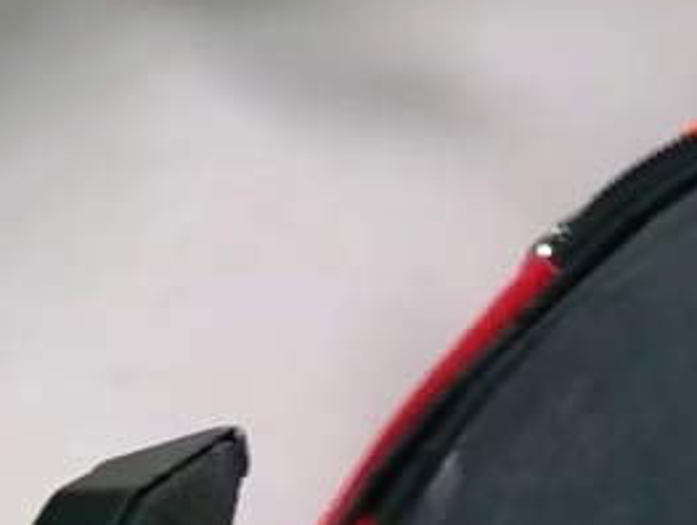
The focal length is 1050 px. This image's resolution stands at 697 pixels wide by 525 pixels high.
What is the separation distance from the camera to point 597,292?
0.574ft

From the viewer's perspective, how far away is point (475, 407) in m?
0.172

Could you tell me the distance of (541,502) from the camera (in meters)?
0.160

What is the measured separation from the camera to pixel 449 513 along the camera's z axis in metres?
0.164

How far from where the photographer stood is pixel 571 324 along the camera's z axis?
0.173 meters

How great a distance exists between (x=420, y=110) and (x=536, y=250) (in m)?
0.078

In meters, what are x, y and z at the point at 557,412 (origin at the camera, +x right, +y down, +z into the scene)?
(0.034, 0.024, 0.166)

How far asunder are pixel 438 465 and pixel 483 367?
1.9 cm

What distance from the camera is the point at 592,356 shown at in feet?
0.555

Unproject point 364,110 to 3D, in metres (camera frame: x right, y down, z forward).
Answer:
(0.004, -0.036, 0.257)

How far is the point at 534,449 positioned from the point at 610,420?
0.52 inches

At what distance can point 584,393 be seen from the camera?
16.6 cm

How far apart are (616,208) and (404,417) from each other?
0.170 ft

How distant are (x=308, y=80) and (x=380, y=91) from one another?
2.0 cm

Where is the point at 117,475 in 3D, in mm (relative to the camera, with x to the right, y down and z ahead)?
(-19, 18, 87)

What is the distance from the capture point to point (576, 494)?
0.159 m

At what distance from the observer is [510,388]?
0.562ft
